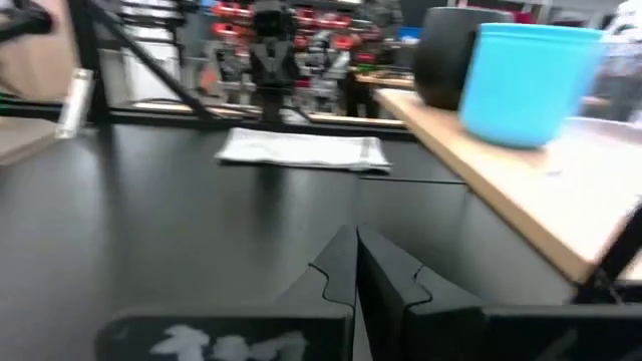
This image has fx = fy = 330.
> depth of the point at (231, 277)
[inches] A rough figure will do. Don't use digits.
twelve inches
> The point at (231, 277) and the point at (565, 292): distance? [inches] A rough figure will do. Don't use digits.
fourteen inches
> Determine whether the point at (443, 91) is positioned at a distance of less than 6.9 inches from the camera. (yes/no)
no
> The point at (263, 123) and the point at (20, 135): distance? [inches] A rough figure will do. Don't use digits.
seventeen inches
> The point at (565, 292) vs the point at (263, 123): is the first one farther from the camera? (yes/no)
no
